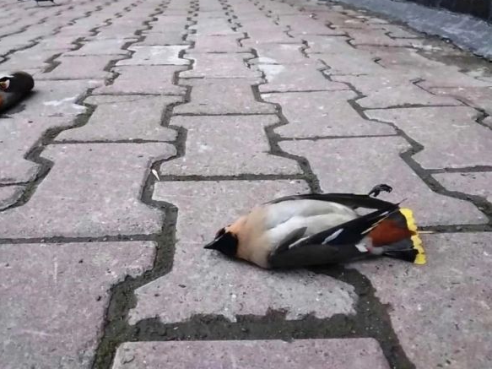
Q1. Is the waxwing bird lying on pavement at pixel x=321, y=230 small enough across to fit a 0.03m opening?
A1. no

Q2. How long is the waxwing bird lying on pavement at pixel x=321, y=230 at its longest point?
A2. I'd say 0.204m.

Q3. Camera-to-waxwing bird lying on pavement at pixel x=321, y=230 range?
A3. Maybe 0.831m.

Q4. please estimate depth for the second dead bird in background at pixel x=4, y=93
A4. Looks like 1.314m.

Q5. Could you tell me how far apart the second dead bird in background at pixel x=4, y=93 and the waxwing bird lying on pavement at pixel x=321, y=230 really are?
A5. approx 0.663m

